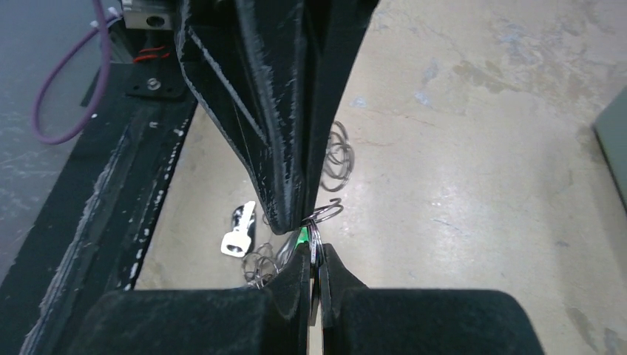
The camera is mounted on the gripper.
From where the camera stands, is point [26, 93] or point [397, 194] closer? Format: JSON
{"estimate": "point [397, 194]"}
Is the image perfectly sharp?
No, it's somewhat soft and grainy
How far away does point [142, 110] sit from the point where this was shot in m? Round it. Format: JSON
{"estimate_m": 0.36}
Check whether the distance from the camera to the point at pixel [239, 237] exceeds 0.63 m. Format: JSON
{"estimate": false}
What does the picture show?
A black robot gripper holds a bunch of thin metal items above a worn, pale surface, with a key and wire-like loops nearby.
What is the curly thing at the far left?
A purple cable
